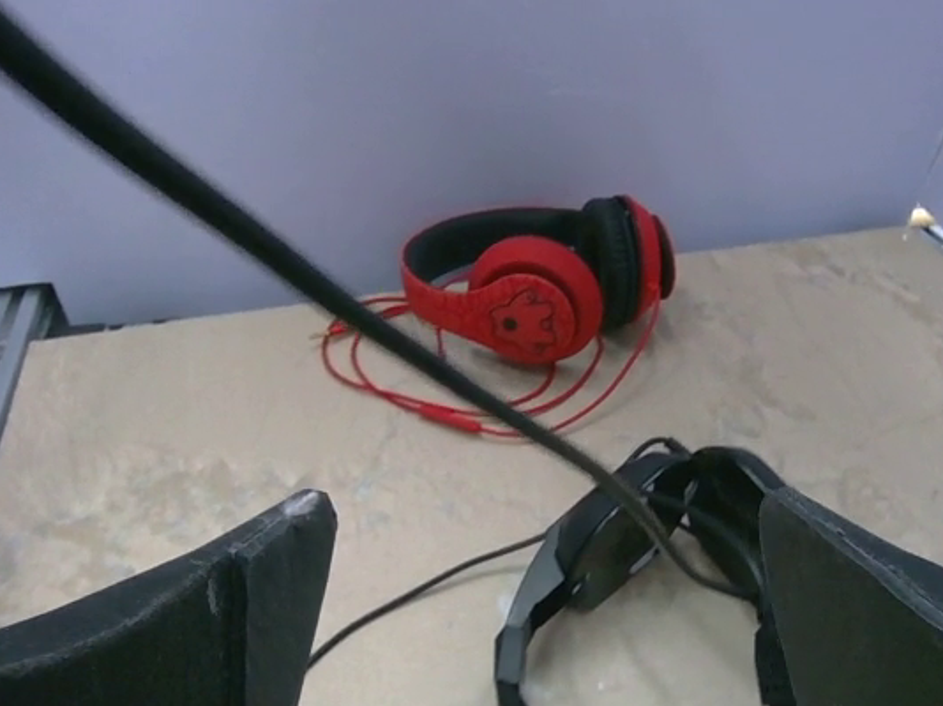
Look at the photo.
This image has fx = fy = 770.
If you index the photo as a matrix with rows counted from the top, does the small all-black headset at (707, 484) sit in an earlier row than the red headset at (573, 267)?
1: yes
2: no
2

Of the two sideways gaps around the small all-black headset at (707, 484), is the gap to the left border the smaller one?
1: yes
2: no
2

